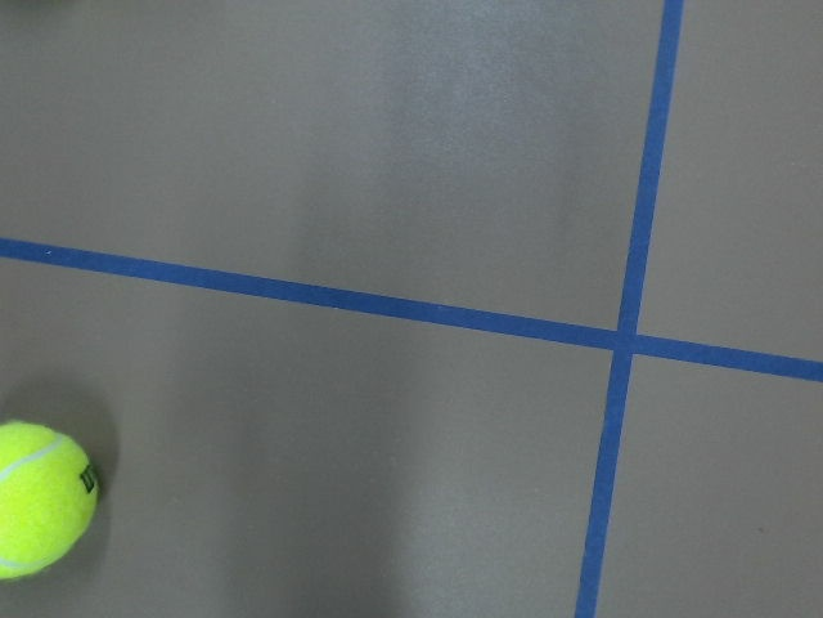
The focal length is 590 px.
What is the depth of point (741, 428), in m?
0.31
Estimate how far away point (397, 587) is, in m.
0.31
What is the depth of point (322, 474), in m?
0.31
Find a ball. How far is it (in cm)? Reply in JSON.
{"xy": [49, 488], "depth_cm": 26.0}
